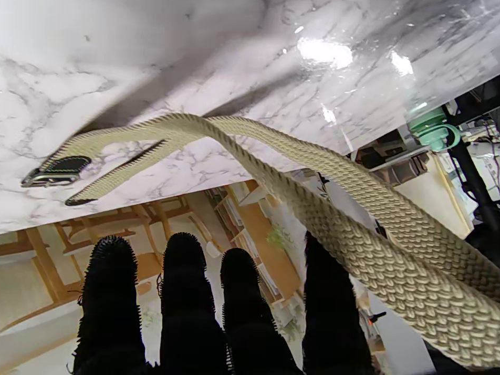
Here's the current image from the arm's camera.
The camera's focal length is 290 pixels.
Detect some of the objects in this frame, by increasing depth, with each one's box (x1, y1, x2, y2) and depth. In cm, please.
- green plant: [141, 306, 162, 328]; 60.2 cm
- green mug: [408, 108, 461, 152]; 73.7 cm
- green plant: [279, 306, 304, 342]; 88.4 cm
- wooden bookshelf: [205, 181, 301, 305]; 99.6 cm
- green plant: [267, 225, 294, 254]; 109.0 cm

